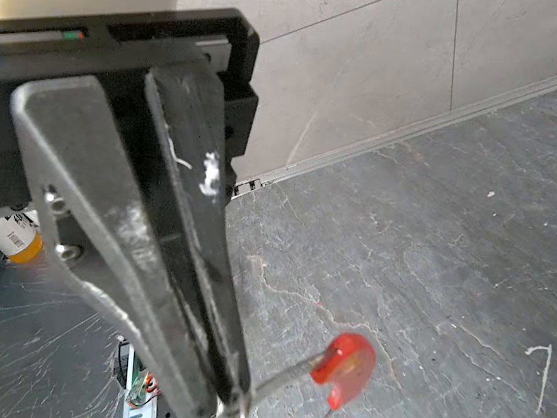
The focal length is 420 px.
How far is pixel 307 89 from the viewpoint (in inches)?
27.74

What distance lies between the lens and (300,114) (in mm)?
731

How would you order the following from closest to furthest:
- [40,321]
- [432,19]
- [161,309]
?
[161,309] → [40,321] → [432,19]

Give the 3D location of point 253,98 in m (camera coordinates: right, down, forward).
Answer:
(-0.010, -0.036, 0.148)

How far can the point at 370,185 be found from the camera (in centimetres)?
64.7

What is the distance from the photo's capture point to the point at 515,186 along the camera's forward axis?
23.04 inches

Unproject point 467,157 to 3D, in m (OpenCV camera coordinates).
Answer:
(0.267, -0.067, 0.639)

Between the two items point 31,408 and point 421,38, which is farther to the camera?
point 421,38

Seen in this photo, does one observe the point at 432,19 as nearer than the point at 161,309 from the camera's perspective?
No

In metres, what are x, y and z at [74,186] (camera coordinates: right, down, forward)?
(-0.046, -0.005, 0.091)

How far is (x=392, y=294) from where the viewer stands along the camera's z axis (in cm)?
52.2

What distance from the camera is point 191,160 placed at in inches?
4.17

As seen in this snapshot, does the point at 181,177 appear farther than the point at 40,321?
No

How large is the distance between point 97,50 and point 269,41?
57.0 cm

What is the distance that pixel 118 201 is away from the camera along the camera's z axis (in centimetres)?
9.4

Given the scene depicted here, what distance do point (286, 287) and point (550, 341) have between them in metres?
0.288

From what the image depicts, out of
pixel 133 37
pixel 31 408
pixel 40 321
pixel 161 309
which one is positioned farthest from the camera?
pixel 40 321

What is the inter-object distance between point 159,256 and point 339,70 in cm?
64.8

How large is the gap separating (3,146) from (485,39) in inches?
29.82

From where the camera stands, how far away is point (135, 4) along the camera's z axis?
0.396 feet

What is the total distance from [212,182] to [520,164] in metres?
0.606

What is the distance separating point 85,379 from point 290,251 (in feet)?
1.047

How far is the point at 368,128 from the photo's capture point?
0.773 metres
